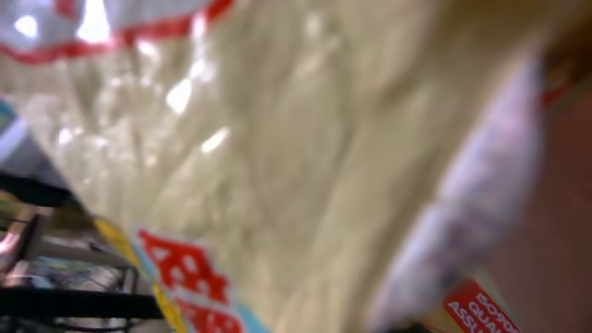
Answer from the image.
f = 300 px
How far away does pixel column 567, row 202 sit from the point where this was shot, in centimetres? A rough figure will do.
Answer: Pixel column 567, row 202 sits about 19 centimetres away.
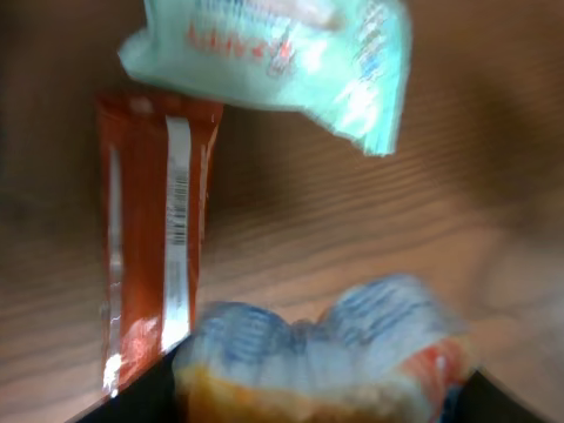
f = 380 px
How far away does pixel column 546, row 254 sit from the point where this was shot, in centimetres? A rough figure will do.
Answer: Pixel column 546, row 254 sits about 23 centimetres away.
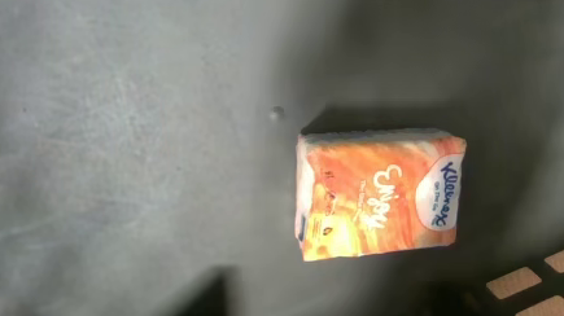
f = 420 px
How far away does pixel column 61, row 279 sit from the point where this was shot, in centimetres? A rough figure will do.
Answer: Pixel column 61, row 279 sits about 20 centimetres away.
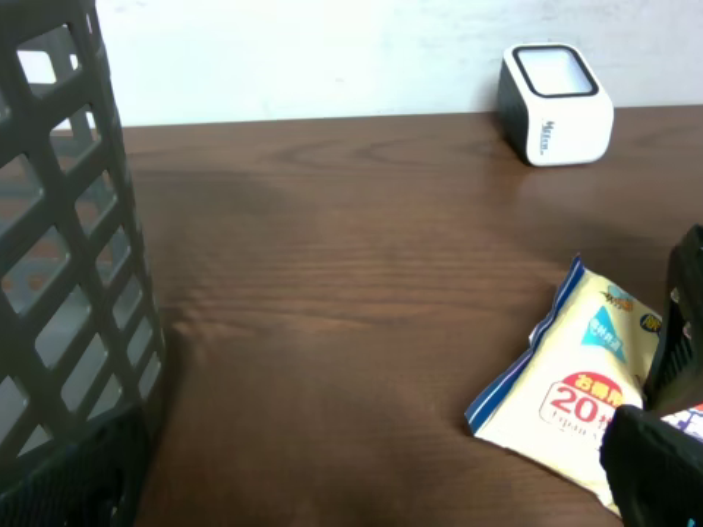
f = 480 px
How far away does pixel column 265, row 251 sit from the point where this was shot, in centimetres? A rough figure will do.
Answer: Pixel column 265, row 251 sits about 37 centimetres away.
